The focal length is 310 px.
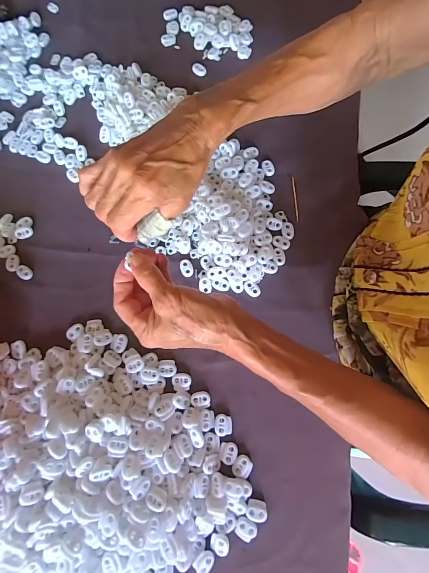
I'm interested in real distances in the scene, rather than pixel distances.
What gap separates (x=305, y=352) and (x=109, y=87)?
0.44 meters

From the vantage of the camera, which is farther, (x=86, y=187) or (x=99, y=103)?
(x=99, y=103)

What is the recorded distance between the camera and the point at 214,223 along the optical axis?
15.08 inches

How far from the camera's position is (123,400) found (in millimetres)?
346

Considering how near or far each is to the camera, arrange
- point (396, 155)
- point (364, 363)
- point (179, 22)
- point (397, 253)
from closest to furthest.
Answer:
point (397, 253) < point (364, 363) < point (179, 22) < point (396, 155)

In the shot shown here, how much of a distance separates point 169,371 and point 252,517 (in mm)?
169

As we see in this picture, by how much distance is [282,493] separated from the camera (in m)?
0.35

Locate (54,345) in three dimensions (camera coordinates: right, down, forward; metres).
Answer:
(-0.197, 0.070, 0.369)

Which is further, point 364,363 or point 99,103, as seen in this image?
point 99,103

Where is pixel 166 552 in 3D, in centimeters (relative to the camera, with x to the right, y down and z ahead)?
(-4.9, 25.6, 31.3)

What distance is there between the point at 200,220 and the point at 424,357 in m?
0.27

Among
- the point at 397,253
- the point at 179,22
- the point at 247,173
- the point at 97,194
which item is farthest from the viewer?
the point at 179,22

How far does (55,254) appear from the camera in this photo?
38.7cm

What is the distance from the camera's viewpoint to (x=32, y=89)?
42.4 centimetres

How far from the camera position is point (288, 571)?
33.8 centimetres

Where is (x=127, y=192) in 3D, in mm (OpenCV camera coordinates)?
(-65, -71, 222)

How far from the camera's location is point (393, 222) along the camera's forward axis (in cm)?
32.8

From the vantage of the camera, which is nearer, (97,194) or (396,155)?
(97,194)

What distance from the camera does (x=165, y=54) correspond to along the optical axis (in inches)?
17.48

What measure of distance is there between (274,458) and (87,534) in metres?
0.20

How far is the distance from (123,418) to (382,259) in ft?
1.03

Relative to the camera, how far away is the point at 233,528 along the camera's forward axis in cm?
33.5

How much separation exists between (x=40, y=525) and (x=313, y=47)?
51.3cm
